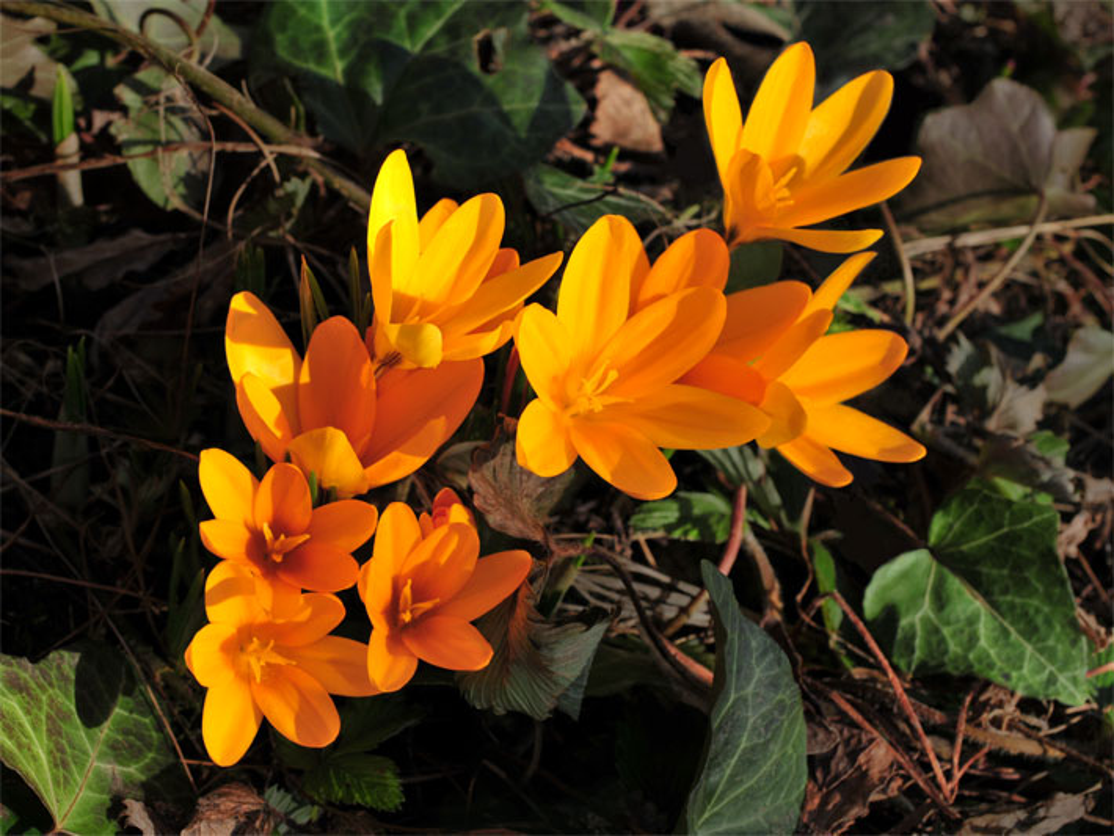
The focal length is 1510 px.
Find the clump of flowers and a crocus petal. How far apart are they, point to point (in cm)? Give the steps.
Clump of flowers: at (581, 377), depth: about 30.1 cm
Crocus petal: at (691, 419), depth: about 29.2 cm
Gap in the image plane: about 2.3 cm
Depth gap = 30.1 - 29.2 = 0.9 cm
Total distance = sqrt(gap in the image plane^2 + depth gap^2) = sqrt(2.3^2 + 0.9^2) = 2.5 cm
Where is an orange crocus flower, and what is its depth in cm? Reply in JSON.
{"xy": [628, 363], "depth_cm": 30.3}
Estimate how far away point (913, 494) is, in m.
0.428
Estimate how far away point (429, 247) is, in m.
0.296
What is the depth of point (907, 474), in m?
0.437
